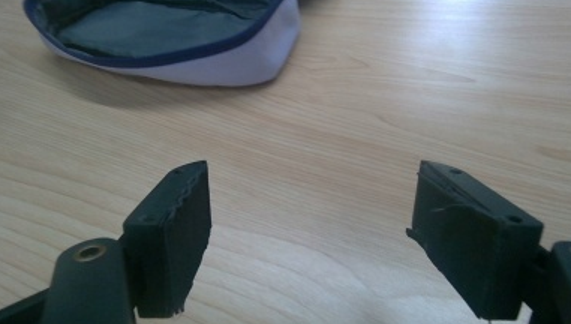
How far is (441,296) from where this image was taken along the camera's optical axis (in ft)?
0.47

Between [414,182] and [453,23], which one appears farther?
[453,23]

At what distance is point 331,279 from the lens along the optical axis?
152mm

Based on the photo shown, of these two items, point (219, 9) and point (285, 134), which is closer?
point (285, 134)

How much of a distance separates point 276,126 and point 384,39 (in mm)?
121

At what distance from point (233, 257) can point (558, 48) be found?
0.876 feet

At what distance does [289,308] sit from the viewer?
146 mm

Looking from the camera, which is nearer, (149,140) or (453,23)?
(149,140)

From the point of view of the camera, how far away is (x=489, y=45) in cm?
24.3

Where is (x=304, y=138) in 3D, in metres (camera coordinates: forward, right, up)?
(0.205, 0.012, 0.015)

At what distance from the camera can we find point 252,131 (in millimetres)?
212

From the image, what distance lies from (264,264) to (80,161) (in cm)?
14.3

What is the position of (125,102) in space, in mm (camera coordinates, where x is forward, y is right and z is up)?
(242, -120, 44)

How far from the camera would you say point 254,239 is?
0.17 meters

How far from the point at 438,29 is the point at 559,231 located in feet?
0.58

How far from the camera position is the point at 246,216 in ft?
0.58

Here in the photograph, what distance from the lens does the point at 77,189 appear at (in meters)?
0.20
